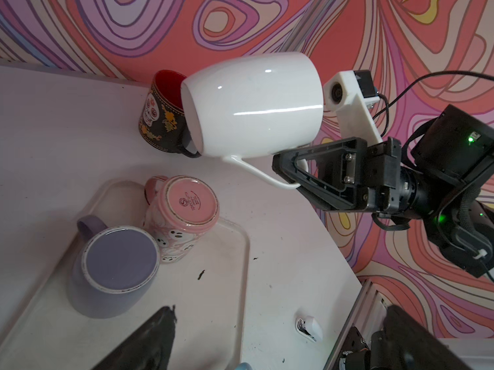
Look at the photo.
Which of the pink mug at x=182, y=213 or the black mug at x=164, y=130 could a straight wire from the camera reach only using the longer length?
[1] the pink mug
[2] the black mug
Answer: 2
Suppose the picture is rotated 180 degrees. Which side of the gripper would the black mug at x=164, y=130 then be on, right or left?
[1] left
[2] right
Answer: 2
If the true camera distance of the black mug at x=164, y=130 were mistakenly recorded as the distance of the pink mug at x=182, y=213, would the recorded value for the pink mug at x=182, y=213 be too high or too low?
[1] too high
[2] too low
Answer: 1
